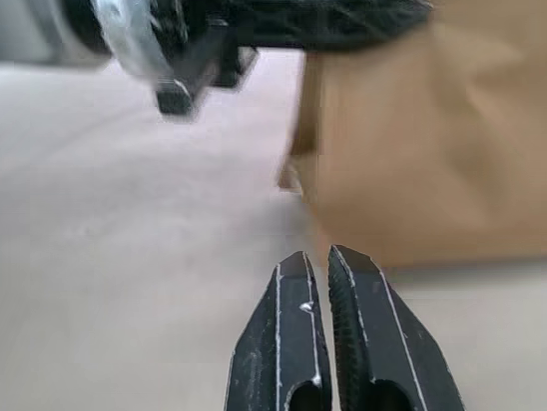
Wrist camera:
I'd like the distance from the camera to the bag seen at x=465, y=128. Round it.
0.14 meters

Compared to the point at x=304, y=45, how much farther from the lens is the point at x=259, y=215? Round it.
0.06 meters

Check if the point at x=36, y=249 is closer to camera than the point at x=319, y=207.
No

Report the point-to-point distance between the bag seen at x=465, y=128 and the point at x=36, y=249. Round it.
0.20 meters

